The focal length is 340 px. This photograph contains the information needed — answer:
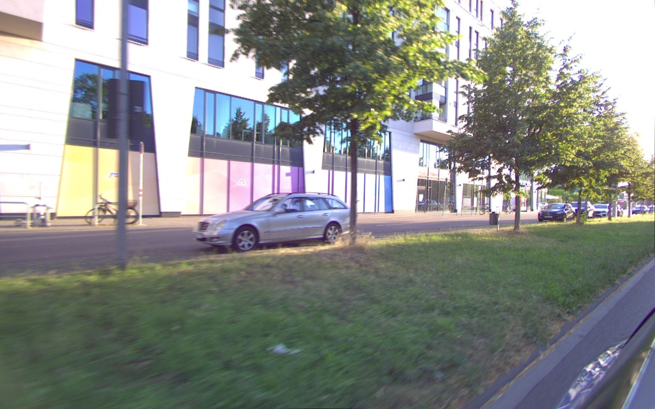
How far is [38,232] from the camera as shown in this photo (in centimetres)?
1070

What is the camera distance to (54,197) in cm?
1454

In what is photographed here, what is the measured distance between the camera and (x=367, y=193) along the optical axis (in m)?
27.7

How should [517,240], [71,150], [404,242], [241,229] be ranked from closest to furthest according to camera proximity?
1. [241,229]
2. [404,242]
3. [517,240]
4. [71,150]

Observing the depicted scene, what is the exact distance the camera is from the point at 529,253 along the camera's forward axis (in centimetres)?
877

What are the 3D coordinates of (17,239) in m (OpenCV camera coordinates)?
(-8.54, 1.04, 9.46)

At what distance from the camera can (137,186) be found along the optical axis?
661 inches

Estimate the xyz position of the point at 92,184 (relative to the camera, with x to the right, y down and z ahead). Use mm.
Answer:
(-10603, -702, 15574)

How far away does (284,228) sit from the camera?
881cm

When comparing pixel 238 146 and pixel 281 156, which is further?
pixel 281 156

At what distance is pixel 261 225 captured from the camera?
332 inches

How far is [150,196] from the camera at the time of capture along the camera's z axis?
1716cm

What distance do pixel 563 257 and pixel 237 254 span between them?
24.2 feet

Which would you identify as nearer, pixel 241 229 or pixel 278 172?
pixel 241 229

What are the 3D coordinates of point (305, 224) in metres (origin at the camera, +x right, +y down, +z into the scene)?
(-0.47, 0.64, 9.33)

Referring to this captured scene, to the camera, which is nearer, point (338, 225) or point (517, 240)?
point (338, 225)

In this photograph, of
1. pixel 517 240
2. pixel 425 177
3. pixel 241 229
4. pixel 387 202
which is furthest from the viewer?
pixel 425 177

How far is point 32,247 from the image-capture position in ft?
27.8

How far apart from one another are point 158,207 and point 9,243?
8616 millimetres

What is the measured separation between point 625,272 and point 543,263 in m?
2.01

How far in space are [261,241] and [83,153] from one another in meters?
11.9

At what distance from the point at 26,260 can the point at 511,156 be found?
577 inches

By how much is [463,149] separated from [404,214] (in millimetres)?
13224
